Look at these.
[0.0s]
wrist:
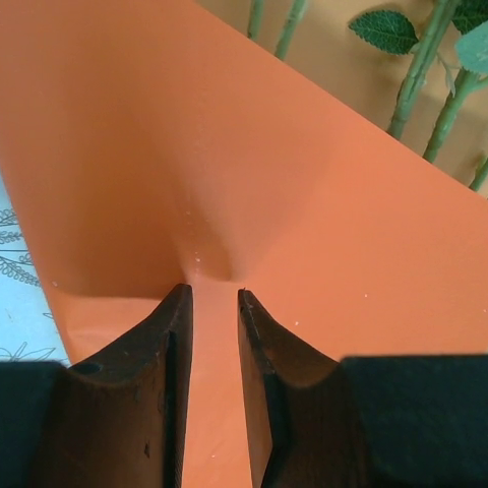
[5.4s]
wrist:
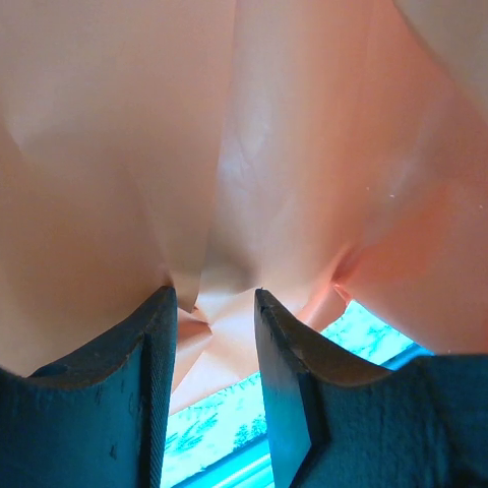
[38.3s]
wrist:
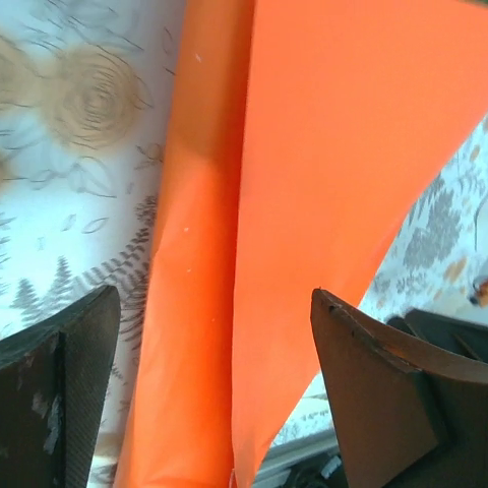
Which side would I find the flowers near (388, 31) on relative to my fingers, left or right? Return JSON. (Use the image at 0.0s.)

{"result": "right"}

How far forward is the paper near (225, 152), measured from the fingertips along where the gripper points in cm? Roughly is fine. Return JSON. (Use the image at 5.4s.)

{"result_cm": 2}

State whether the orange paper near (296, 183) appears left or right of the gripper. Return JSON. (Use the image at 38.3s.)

{"result": "right"}

